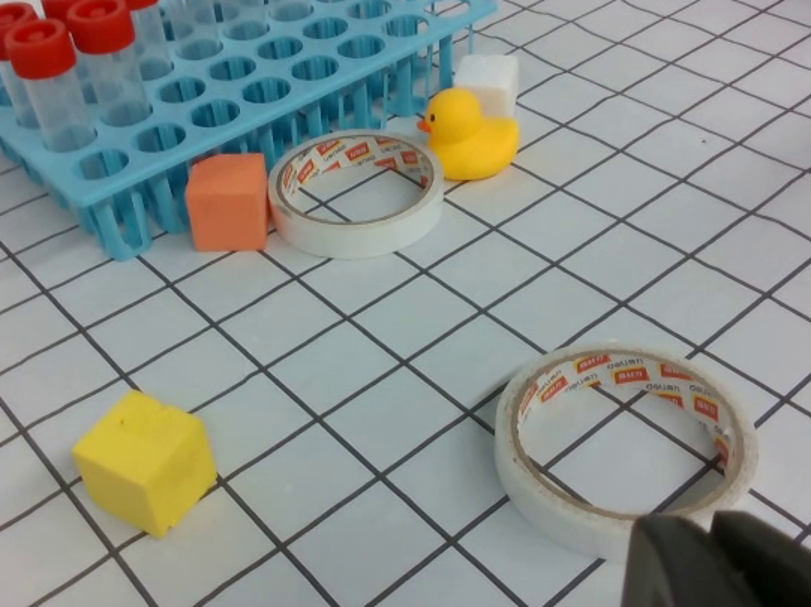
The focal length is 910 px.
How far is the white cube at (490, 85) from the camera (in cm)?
50.6
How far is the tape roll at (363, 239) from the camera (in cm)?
46.3
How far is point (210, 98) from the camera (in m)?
0.48
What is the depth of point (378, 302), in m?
0.43
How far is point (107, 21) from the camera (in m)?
0.42
